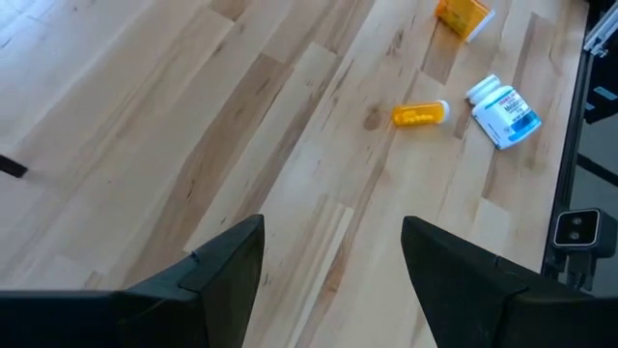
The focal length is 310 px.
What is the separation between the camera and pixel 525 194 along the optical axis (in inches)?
15.05

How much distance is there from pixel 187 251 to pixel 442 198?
10.92 inches

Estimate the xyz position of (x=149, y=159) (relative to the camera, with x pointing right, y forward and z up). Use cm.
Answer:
(-15.8, 30.5, 1.7)

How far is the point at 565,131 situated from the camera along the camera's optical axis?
0.425 meters

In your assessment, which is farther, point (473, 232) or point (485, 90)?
point (485, 90)

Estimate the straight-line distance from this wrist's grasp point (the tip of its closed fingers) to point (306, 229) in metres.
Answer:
0.210

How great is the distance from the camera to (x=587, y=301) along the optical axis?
0.147 feet

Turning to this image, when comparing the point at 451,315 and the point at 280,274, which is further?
the point at 280,274

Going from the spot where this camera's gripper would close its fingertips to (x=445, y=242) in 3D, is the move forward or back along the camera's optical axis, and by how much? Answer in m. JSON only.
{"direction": "back", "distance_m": 0.026}

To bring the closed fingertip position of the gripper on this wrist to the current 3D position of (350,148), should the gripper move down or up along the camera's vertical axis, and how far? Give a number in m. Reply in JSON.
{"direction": "up", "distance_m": 0.051}

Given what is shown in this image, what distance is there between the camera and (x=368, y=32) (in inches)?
15.93

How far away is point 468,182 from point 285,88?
243 mm

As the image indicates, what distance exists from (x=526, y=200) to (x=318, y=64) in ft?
0.998

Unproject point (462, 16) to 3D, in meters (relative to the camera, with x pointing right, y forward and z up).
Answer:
(0.202, 0.414, 0.213)

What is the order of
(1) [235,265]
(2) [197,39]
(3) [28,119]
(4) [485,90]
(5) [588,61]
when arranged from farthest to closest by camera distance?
(5) [588,61] → (4) [485,90] → (2) [197,39] → (3) [28,119] → (1) [235,265]

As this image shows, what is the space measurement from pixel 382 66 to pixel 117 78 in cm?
30.2

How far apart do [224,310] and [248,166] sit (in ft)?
0.858

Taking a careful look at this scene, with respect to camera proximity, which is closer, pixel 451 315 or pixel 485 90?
pixel 451 315

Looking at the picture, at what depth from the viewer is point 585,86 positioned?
1.501 ft

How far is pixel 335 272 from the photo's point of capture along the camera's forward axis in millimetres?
310

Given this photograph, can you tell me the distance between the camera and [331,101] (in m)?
0.364

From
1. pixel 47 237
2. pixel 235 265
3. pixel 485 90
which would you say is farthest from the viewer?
pixel 485 90

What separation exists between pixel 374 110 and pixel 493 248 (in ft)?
0.686

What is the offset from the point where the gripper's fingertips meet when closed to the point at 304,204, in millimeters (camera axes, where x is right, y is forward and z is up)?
(-17, 214, -10)

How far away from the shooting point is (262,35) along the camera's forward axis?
1.217ft

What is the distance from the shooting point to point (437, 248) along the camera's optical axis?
0.271 ft

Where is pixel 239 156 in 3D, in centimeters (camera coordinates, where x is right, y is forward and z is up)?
(-7.3, 32.4, 2.1)
